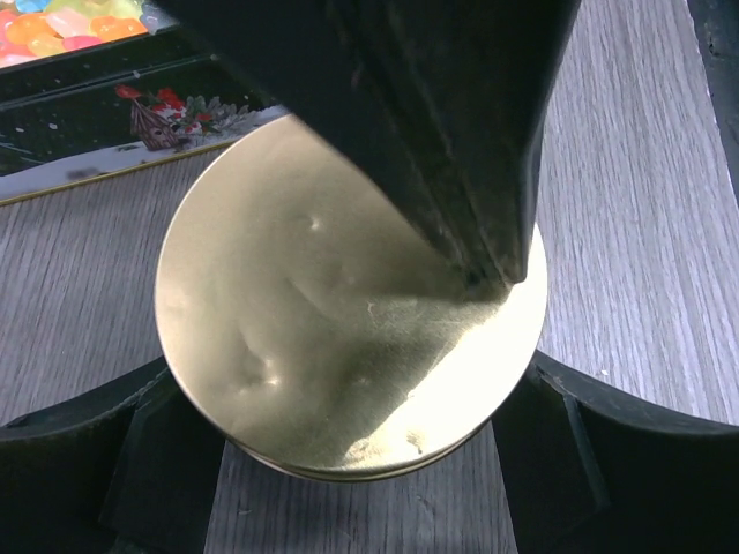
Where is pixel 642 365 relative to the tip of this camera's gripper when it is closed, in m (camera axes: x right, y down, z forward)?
(0.095, 0.011, 0.002)

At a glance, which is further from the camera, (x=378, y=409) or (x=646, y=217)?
(x=646, y=217)

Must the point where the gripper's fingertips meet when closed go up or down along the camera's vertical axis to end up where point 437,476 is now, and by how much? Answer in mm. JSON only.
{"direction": "down", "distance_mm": 43}

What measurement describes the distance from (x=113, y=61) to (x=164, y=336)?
100 millimetres

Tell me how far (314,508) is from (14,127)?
15.8cm

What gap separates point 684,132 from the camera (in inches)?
7.22

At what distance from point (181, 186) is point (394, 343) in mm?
132

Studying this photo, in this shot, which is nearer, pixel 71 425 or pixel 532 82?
pixel 532 82

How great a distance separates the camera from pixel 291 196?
0.099 m

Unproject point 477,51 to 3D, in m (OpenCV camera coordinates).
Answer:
(0.009, -0.019, 0.037)

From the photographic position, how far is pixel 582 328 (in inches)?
6.15

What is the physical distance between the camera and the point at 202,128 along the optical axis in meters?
0.174

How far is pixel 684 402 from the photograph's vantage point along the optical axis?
0.147 metres

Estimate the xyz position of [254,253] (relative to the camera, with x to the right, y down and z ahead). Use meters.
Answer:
(-0.024, -0.005, 0.095)

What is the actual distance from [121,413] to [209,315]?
0.077ft

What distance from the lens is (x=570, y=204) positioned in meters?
0.173

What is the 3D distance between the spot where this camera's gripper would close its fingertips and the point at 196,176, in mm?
95

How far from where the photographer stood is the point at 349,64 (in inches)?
1.59

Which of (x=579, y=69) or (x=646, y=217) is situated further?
(x=579, y=69)

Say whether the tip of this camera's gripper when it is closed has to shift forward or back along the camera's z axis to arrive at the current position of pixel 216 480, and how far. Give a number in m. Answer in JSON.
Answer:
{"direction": "back", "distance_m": 0.034}

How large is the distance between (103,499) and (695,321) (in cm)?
17.8

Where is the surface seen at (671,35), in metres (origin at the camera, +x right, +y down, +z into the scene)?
(0.135, -0.110, 0.202)

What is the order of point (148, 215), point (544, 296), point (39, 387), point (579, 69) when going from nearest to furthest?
point (544, 296)
point (39, 387)
point (148, 215)
point (579, 69)

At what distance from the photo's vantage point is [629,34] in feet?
0.664

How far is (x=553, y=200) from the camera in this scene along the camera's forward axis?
174mm

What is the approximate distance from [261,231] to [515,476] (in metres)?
0.082

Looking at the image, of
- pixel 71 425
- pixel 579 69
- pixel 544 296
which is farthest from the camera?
pixel 579 69
